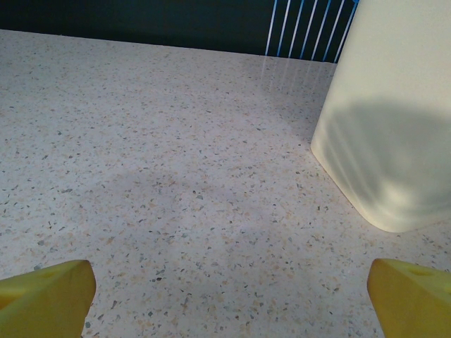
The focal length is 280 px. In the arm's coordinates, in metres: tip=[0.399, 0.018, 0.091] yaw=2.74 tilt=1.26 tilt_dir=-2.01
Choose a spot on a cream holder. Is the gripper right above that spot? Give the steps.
Cream holder: at (394, 113)
Spot straight below the gripper: below the picture
Offset right in the picture ~ 0.104 m
Offset up in the picture ~ 0.106 m
Picture right, in the arm's axes = (cos(yaw), sin(yaw)) = (cos(2.74), sin(2.74)) = (-0.920, 0.391)
Picture up, in the arm's axes = (-sin(yaw), cos(yaw)) = (-0.391, -0.920)
Move = offset right * picture right + offset up * picture up = 0.104 * (-0.920, 0.391) + 0.106 * (-0.391, -0.920) = (-0.137, -0.057) m
Goal = tip + move = (0.399, 0.018) + (-0.137, -0.057) = (0.262, -0.039) m
Distance to move = sqrt((-0.137)**2 + (-0.057)**2) = 0.148 m
Lined up (within 0.02 m)? 0.148 >= 0.02, so no
